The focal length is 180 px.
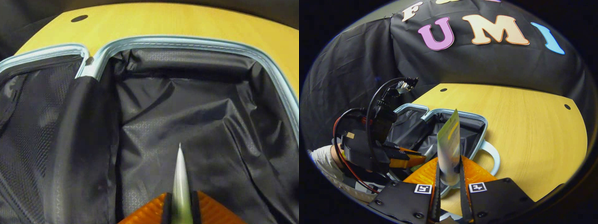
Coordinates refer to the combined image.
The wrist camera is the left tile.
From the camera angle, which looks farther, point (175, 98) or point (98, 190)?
point (175, 98)

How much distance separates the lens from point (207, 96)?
0.734 feet

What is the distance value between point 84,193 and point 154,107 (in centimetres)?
13.9

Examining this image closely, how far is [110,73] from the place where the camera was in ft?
0.687

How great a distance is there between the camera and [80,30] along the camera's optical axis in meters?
0.375

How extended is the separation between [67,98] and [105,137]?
5.7 cm

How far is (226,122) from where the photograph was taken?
0.666 feet

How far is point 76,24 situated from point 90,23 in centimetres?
4.4

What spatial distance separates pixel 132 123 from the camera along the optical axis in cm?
20.4

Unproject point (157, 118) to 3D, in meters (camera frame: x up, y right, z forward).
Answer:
(-0.008, 0.009, 0.207)

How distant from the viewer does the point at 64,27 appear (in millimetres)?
400

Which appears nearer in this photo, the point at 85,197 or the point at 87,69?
the point at 85,197

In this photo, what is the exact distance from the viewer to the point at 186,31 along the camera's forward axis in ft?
1.164

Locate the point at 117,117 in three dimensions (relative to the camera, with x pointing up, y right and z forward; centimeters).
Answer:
(-0.7, -3.8, 19.9)

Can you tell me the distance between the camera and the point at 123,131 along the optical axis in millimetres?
198

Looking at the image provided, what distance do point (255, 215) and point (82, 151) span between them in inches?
7.59

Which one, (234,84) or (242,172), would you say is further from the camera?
(234,84)

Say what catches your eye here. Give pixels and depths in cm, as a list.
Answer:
- suitcase (185,40): 19.7 cm
- thin white-and-green tube (181,182): 14.1 cm
